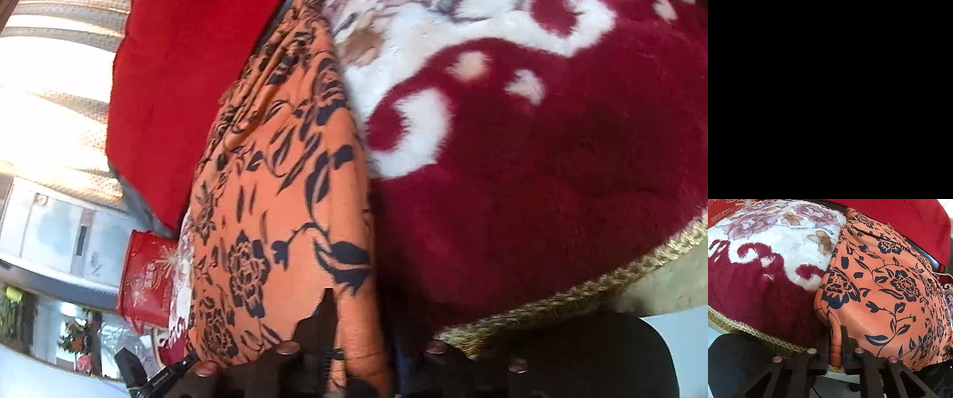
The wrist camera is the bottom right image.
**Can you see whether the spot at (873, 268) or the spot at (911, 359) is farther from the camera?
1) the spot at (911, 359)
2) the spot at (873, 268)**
2

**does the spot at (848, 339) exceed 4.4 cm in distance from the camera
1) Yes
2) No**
1

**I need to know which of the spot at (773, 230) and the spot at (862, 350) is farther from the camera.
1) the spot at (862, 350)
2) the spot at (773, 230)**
2

